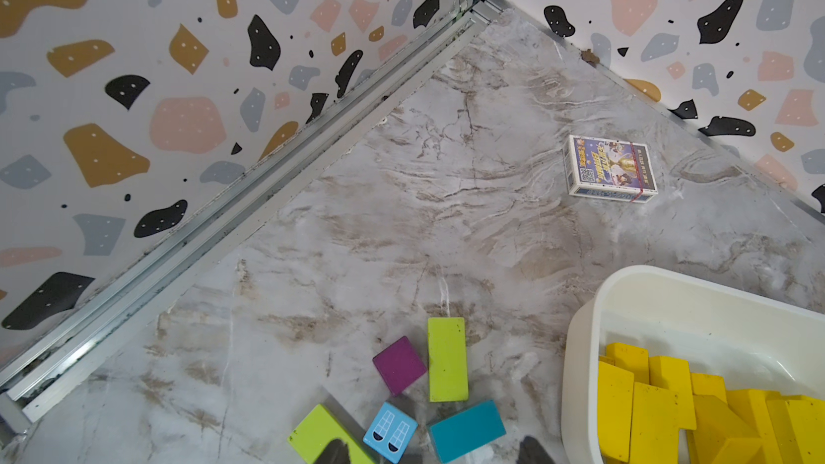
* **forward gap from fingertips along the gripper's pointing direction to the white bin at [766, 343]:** 165 millimeters
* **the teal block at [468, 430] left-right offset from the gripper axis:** right by 23 millimeters
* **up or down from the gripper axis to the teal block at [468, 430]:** down
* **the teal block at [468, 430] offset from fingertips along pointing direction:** 95 millimeters
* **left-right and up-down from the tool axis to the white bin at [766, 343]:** right by 285 millimeters / down by 97 millimeters
